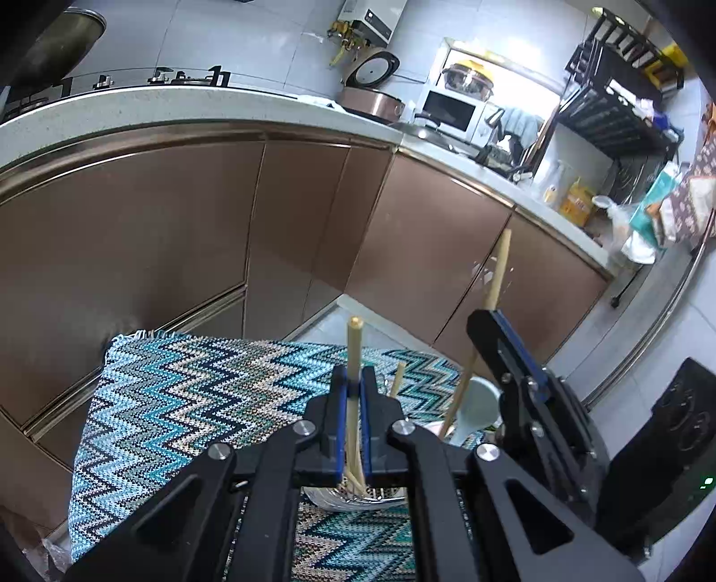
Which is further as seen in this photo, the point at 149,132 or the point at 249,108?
the point at 249,108

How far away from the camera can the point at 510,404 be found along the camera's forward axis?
9.5cm

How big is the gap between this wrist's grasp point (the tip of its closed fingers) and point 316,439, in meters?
0.059

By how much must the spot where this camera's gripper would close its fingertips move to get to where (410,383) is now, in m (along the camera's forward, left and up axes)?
(0.299, -0.092, -0.099)

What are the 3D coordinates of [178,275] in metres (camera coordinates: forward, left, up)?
(0.383, 0.287, 0.044)

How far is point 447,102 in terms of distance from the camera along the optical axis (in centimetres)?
107.6

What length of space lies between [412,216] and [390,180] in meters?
0.153

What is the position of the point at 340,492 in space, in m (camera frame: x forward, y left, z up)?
(0.197, 0.012, -0.165)

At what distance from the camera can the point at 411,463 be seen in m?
0.065

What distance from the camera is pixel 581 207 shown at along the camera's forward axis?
3.013ft

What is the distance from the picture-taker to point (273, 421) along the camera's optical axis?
1.033 feet

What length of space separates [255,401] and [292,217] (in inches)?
16.36

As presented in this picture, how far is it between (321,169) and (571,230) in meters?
0.787

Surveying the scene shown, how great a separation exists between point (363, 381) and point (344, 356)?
1.064 ft

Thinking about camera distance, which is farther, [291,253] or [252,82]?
[252,82]

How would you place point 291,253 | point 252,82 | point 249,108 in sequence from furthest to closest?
point 252,82
point 291,253
point 249,108

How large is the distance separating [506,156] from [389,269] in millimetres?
814

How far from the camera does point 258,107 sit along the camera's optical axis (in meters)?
0.318

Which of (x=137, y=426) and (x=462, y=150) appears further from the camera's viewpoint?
(x=462, y=150)

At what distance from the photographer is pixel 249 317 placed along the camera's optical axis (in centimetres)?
65.5

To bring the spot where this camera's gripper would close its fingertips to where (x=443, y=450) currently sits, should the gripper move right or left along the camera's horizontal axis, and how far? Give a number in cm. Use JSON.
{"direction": "right", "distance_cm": 2.5}

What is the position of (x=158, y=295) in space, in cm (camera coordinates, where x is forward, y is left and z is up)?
(36.0, 31.4, 1.1)

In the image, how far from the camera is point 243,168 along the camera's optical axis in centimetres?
38.3

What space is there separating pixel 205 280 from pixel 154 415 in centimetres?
26.9

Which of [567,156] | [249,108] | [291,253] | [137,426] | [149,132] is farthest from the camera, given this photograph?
[567,156]

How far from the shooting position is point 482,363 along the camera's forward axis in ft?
3.418

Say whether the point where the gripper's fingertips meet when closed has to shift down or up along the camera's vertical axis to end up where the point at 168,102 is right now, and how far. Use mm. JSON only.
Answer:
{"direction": "up", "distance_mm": 265}
